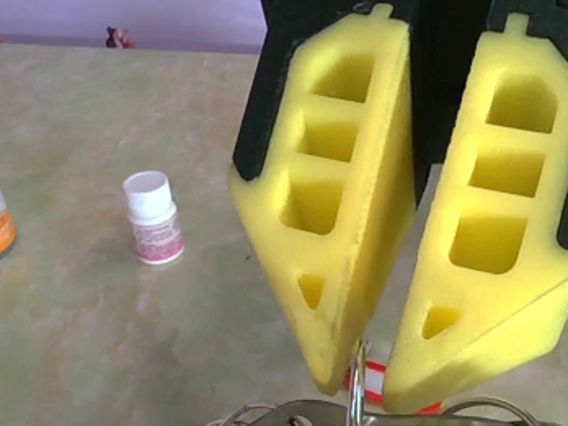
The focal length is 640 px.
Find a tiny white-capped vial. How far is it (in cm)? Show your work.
Location: (154, 216)
Edge pixels: (143, 172), (164, 263)
Size in the image = √((164 - 143)² + (263 - 172)²) = 93 px
Actual size ≈ 5.6 cm
Distance from the camera = focal length × actual size / size in the image = 640 × 5.6 / 93 = 38.5 cm
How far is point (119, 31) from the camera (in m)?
0.75
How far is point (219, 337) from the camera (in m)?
0.34
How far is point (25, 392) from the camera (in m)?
0.31
